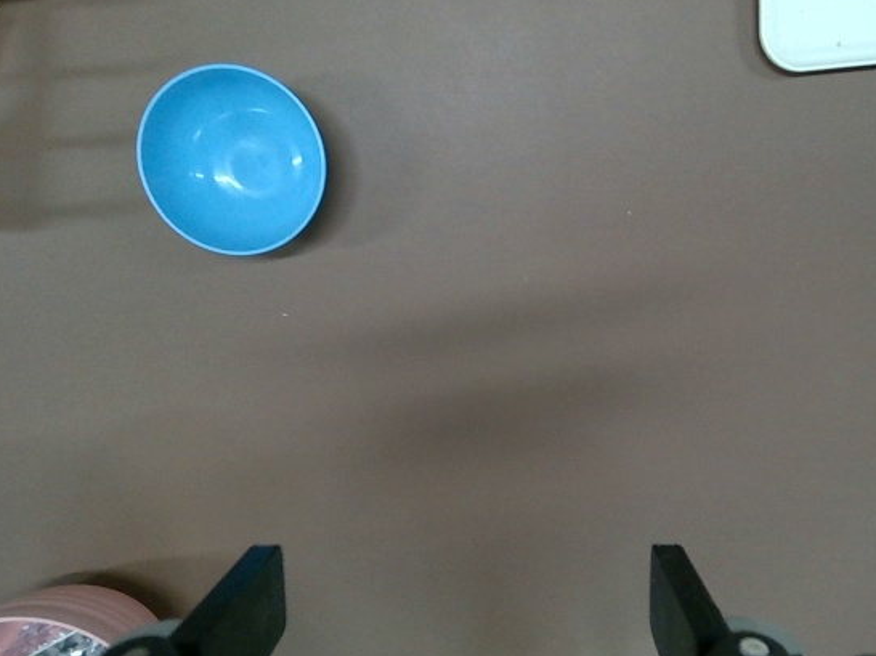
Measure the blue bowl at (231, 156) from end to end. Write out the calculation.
True size: about 13.6 cm
Edge pixels: (168, 222), (295, 95)
Size in the image = sqrt((295 - 168)^2 + (222 - 95)^2) = 180 px
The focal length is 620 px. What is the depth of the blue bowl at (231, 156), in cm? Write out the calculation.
Depth = focal length * true size / size in the image = 620 * 13.6 / 180 = 46.8 cm
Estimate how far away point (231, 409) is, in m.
0.55
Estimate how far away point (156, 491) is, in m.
0.57
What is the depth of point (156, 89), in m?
0.49
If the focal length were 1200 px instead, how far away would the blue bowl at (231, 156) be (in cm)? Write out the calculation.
Depth = focal length * true size / size in the image = 1200 * 13.6 / 180 = 90.7 cm
